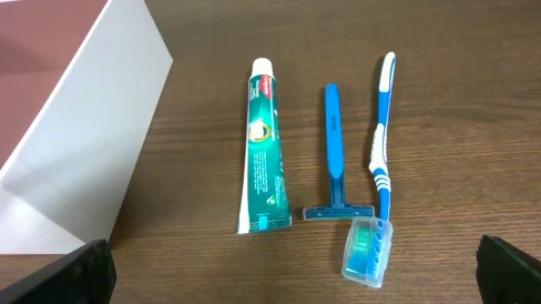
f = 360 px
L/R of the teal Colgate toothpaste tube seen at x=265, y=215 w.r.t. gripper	left
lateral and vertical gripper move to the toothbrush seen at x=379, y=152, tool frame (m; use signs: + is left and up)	[-0.06, -0.04]
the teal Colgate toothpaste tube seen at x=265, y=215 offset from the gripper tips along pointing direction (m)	0.11
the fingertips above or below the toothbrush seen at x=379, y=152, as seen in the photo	below
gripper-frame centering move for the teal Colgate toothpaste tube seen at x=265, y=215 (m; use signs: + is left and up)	[0.01, -0.07]
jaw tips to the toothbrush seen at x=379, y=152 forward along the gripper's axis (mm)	141
